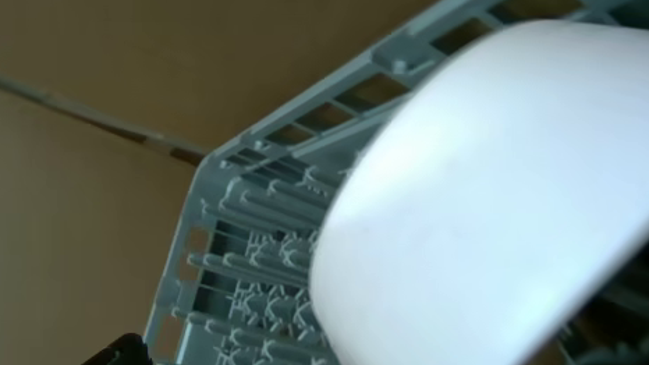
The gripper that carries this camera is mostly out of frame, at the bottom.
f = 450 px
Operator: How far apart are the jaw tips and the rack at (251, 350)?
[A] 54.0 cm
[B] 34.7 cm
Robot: B
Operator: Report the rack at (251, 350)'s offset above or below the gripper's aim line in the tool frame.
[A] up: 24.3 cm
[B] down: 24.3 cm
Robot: B
